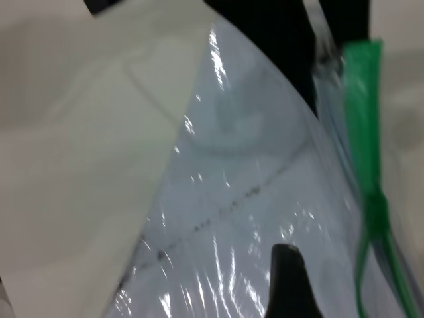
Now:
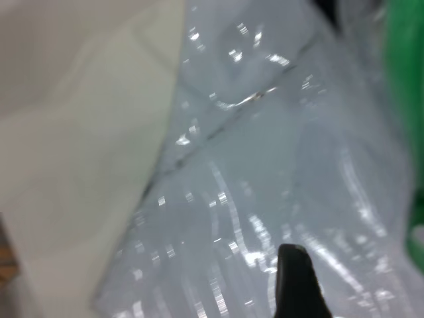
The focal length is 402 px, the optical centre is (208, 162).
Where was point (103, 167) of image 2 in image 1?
[95, 180]
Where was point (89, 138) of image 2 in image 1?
[83, 152]
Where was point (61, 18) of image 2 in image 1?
[63, 33]
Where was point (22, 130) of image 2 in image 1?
[13, 140]
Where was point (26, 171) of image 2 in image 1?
[14, 181]
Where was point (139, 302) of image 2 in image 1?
out of view
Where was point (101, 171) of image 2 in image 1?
[92, 184]
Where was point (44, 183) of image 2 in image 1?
[32, 195]
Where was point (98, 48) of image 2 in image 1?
[98, 64]
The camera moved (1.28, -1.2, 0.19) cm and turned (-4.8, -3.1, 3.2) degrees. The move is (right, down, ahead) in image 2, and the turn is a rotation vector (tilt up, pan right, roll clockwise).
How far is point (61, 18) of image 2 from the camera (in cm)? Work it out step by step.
Same point in image 1: (63, 33)
Lens distortion: small
With the camera's turn undone = (63, 33) rotated by (4.8, 3.1, -3.2) degrees = (75, 5)
Parallax in x = 75 − 61 = 14 px
Pixels from centre = 75 − 208 = -133 px
Depth = (focal length × move right − pixels from centre × move ahead) ÷ parallax = (402 × 1.28 − (-133) × 0.19) ÷ 14 = (514.56 − (-25.27)) ÷ 14 = 539.83 ÷ 14 = 38.6 cm
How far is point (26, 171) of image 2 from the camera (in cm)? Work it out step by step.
Same point in image 1: (14, 181)
Lens distortion: small
With the camera's turn undone = (14, 181) rotated by (4.8, 3.1, -3.2) degrees = (41, 157)
Parallax in x = 41 − 26 = 15 px
Pixels from centre = 41 − 208 = -167 px
Depth = (focal length × move right − pixels from centre × move ahead) ÷ parallax = (402 × 1.28 − (-167) × 0.19) ÷ 15 = (514.56 − (-31.73)) ÷ 15 = 546.29 ÷ 15 = 36.4 cm
